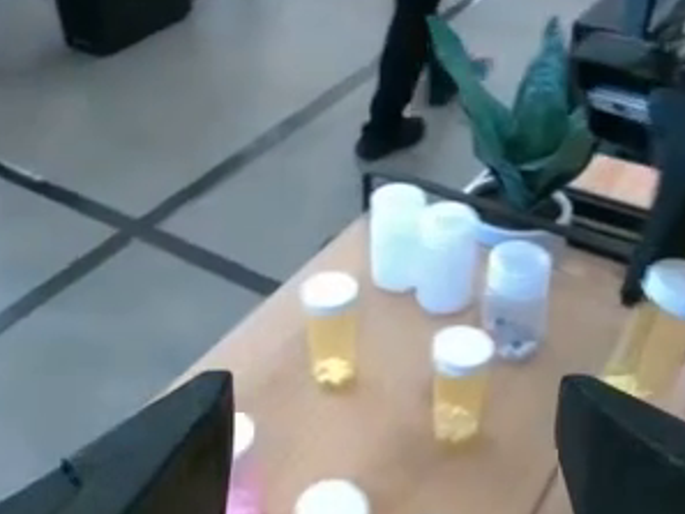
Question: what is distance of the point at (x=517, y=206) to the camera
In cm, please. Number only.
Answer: 64.0

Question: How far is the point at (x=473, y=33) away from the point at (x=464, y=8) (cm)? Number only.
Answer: 30.2

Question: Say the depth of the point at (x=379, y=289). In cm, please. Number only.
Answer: 46.5

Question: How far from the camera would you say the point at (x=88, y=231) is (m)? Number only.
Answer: 2.299

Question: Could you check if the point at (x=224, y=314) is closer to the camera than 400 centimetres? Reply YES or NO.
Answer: YES

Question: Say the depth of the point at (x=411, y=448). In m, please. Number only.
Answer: 0.365

